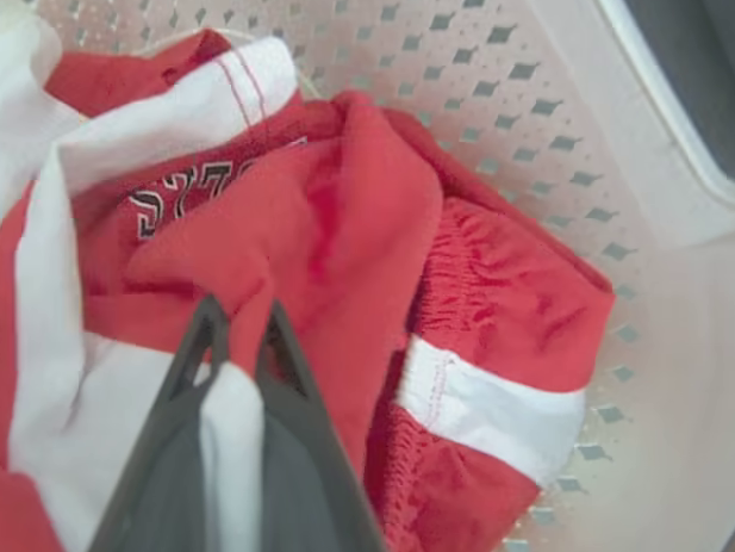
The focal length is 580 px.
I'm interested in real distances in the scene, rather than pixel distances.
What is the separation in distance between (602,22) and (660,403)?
0.10m

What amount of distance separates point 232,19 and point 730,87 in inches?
9.94

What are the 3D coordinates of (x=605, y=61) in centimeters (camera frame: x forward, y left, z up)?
(16.9, -6.1, 5.6)

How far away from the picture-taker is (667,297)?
0.588 ft

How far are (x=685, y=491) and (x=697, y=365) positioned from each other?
0.111ft

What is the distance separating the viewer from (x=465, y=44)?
187mm

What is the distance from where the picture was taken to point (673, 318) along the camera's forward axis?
17.8 cm

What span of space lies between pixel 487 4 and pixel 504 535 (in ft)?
0.49

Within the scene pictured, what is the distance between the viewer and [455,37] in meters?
0.19

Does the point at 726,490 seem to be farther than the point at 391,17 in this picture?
No

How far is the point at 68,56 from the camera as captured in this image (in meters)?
0.17

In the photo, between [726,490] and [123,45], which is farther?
[123,45]

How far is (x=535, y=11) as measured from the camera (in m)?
0.17

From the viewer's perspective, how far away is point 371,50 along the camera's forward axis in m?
0.20

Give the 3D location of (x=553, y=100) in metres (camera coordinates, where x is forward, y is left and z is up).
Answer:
(0.182, -0.052, 0.050)

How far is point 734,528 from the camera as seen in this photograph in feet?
0.48
